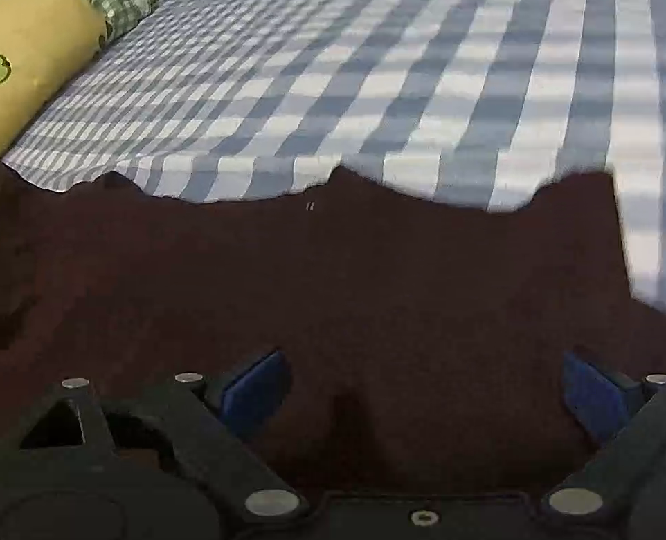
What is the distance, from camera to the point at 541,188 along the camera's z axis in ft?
0.832

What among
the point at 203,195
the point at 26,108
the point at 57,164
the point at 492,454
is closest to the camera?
the point at 492,454

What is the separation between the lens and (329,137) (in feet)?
1.167

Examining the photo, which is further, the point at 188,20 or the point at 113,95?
the point at 188,20

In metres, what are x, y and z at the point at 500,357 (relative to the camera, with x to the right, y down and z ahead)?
(0.064, 0.035, 0.193)

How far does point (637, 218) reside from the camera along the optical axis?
0.229m

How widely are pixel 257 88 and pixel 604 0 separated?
33.1cm

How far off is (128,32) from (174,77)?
33.9 cm

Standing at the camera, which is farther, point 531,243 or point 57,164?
point 57,164

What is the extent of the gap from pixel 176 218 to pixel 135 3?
0.637 meters

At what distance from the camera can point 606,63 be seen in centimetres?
31.5

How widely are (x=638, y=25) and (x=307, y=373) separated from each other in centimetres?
37.3

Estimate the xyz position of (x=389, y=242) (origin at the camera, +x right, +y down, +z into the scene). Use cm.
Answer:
(2.8, -1.4, 25.5)

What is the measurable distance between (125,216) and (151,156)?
0.080 meters

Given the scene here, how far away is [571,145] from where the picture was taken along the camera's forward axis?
0.906ft

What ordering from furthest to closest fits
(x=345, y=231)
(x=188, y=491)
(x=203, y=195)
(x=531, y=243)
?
(x=203, y=195) > (x=345, y=231) > (x=531, y=243) > (x=188, y=491)

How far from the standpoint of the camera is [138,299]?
29.0cm

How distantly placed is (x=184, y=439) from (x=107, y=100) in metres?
0.598

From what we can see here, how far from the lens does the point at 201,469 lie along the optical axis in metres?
0.069

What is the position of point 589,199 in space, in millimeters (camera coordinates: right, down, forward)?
(128, -35, 235)

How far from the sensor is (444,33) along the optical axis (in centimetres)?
40.7

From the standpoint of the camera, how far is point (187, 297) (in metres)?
0.280

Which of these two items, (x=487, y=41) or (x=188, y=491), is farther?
(x=487, y=41)
